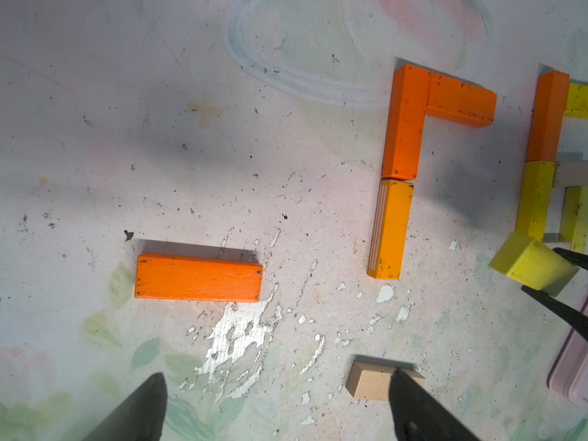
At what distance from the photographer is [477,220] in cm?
29.7

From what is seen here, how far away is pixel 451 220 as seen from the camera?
281 mm

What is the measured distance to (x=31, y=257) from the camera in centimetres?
14.8

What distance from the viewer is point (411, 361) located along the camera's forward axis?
11.03 inches

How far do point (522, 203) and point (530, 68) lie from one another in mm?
138

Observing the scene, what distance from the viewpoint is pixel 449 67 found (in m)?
0.261

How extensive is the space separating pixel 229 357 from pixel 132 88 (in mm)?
203

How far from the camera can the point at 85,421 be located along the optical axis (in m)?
0.164

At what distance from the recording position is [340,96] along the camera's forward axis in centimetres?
22.0

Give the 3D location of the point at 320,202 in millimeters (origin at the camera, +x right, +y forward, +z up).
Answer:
(22, 221, 13)

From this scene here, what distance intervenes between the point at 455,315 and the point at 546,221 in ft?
0.501

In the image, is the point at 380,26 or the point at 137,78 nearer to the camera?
the point at 137,78

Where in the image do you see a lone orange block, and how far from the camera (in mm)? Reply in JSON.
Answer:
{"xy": [198, 276], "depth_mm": 174}

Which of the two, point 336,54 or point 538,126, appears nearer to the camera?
point 336,54

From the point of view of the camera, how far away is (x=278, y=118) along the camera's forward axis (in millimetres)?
202

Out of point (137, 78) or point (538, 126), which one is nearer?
point (137, 78)

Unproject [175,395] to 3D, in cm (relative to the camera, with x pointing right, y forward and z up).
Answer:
(-9.6, 18.7, -13.3)

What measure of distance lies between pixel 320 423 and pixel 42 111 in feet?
1.076
